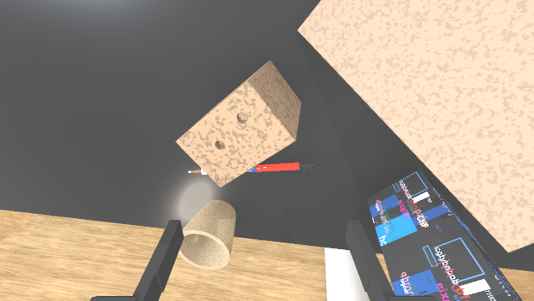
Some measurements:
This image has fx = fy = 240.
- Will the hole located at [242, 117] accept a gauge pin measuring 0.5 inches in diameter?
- No.
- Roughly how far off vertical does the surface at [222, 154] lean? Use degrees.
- 90°.
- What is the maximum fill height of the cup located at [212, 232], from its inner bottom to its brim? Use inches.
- 1.8 inches.
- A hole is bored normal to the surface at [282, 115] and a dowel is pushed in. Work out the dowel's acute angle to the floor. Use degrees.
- 0°.
